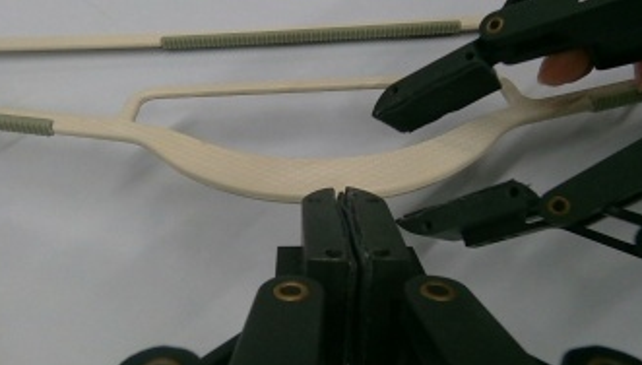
please estimate depth for the surface at column 355, row 101
(Unit: cm)
20.0

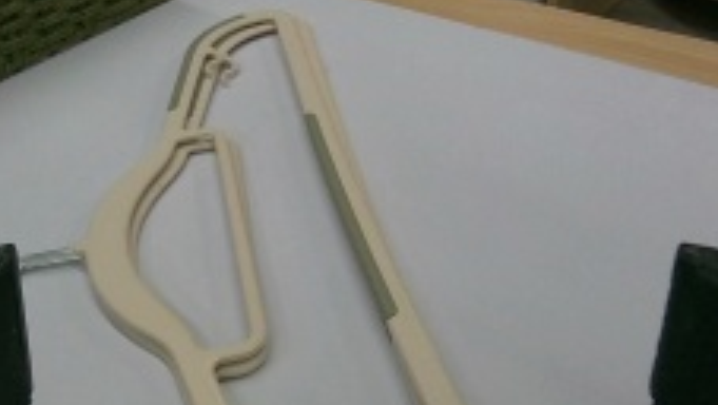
please estimate depth for the surface at column 646, row 166
(Unit: cm)
33.7

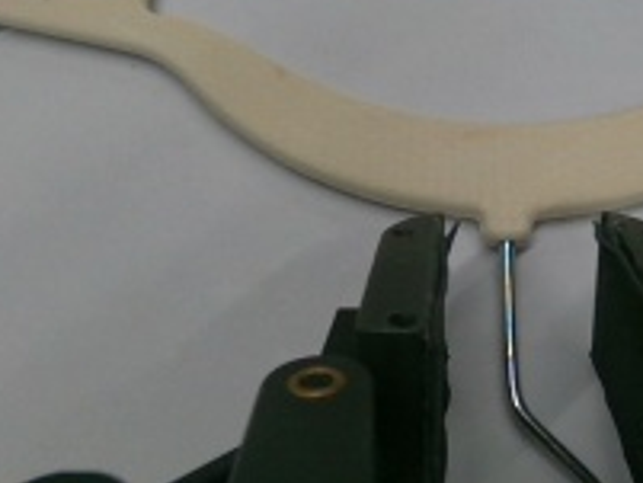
please estimate depth for the surface at column 603, row 327
(Unit: cm)
8.9

